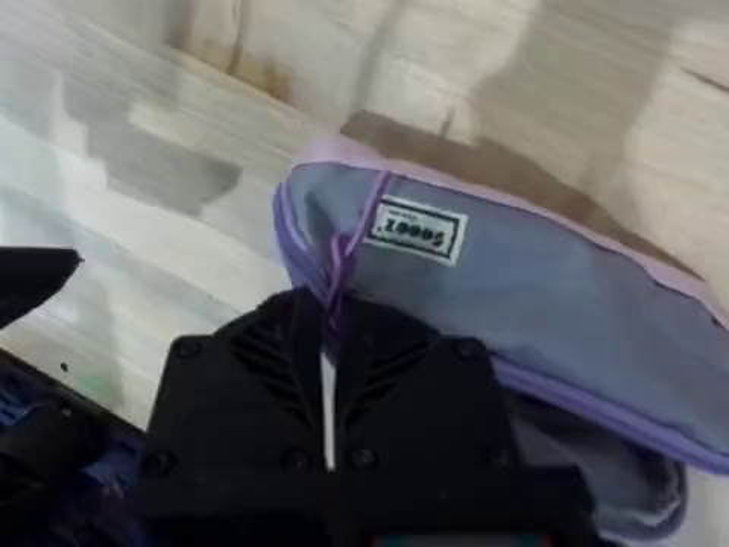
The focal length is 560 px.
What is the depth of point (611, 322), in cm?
21.0
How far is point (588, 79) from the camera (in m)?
0.25
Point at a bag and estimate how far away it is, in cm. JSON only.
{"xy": [544, 304], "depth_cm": 21.3}
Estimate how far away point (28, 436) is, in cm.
40.6
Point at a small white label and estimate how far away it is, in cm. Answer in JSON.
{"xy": [416, 233], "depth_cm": 21.6}
